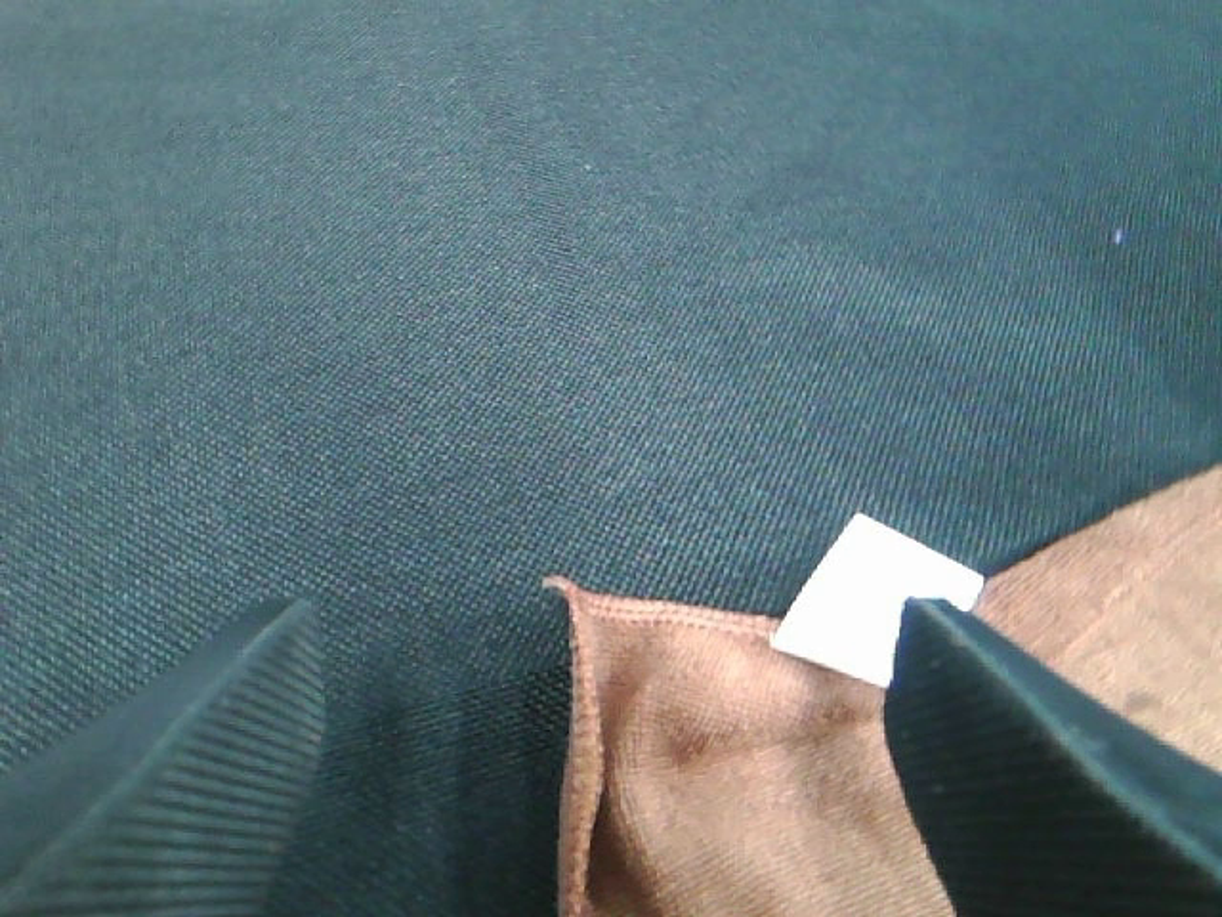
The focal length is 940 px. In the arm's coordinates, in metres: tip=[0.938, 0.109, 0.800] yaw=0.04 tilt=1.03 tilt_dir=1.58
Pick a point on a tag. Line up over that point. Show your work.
Tag: at (877, 598)
Spot straight below the gripper: (588, 776)
Gap right in the picture ≈ 0.059 m
Gap up in the picture ≈ 0.040 m
Picture right, in the arm's axes = (cos(yaw), sin(yaw)) = (cos(0.04), sin(0.04)) = (0.999, 0.040)
Picture up, in the arm's axes = (-sin(yaw), cos(yaw)) = (-0.040, 0.999)
Move = gap right · picture right + gap up · picture up = 0.059 · (0.999, 0.040) + 0.040 · (-0.040, 0.999) = (0.057, 0.042) m
New position = tip + move = (0.938, 0.109) + (0.057, 0.042) = (0.995, 0.151) m
Length of the move = √(0.057² + 0.042²) = 0.071 m
Lined up already (within 0.02 m)? 0.071 ≥ 0.02, so no
